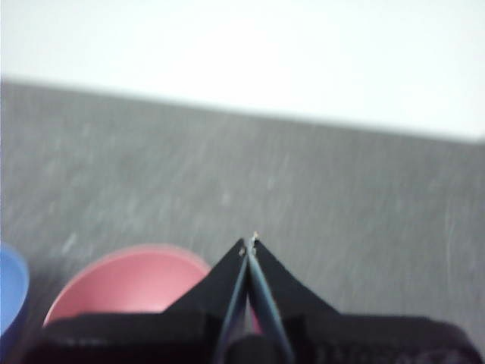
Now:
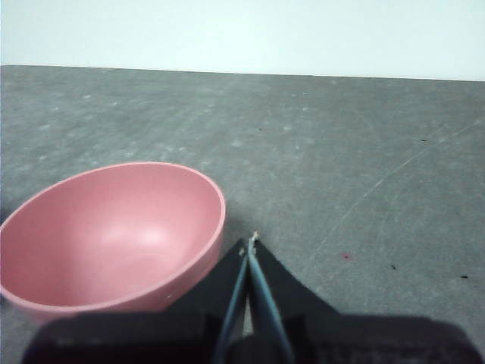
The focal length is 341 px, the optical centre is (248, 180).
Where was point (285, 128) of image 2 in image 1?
[270, 180]
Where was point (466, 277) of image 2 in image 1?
hidden
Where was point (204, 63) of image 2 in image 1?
[196, 93]
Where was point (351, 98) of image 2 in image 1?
[330, 146]
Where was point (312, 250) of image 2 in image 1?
hidden
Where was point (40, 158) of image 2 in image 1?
[49, 210]
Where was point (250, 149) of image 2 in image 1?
[239, 204]
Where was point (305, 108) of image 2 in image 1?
[288, 156]
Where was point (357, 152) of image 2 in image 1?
[331, 213]
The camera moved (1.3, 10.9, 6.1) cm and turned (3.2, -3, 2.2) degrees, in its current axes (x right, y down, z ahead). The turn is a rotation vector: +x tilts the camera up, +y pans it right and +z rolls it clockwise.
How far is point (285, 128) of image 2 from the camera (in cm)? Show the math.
Match in image 1: (270, 180)
Lens distortion: small
With the camera's turn undone = (270, 180) rotated by (-3.2, 3, -2.2) degrees = (288, 198)
Parallax in y = 198 - 128 = 70 px
Pixels from centre = 198 - 180 = 18 px
Depth = (focal length · move down - pixels from centre · move ahead) / parallax = (341 · 10.9 - 18 · 6.1) / 70 = (3716.9 - 109.8) / 70 = 3607.1 / 70 = 51.5 cm
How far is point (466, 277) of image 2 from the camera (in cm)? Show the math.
Match in image 1: hidden, so can't triangulate
Estimated depth ≈ 27.1 cm
